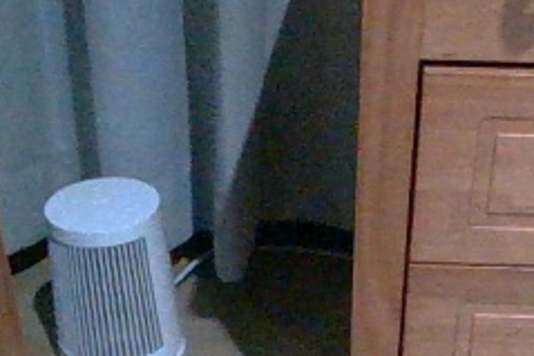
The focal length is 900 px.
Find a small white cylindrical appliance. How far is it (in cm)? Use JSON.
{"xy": [112, 285], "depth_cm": 85.5}
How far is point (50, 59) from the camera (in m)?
0.952
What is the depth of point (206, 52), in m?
0.927
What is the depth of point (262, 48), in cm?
91.1
